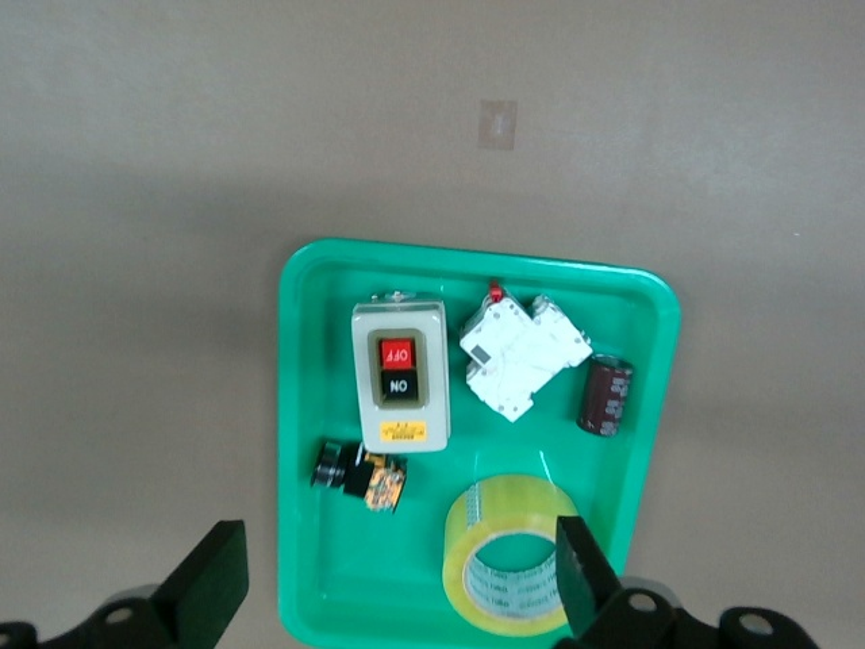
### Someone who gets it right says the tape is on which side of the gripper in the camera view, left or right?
right

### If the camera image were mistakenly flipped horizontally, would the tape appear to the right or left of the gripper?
left

